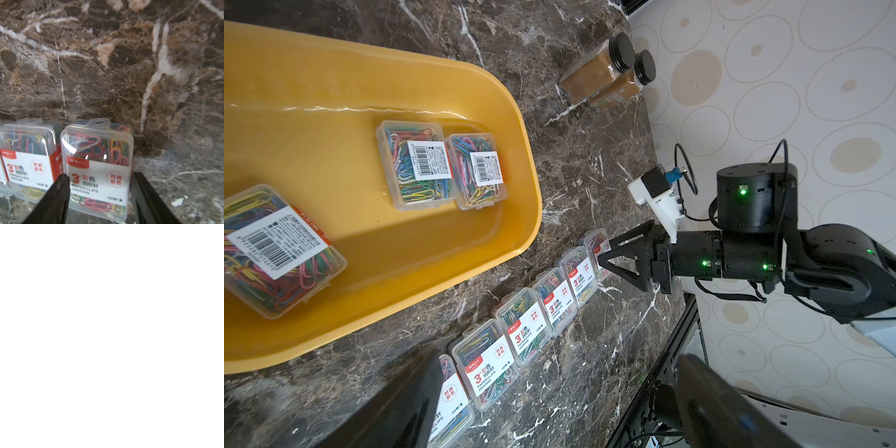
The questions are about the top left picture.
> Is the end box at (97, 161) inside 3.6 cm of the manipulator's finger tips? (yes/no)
yes
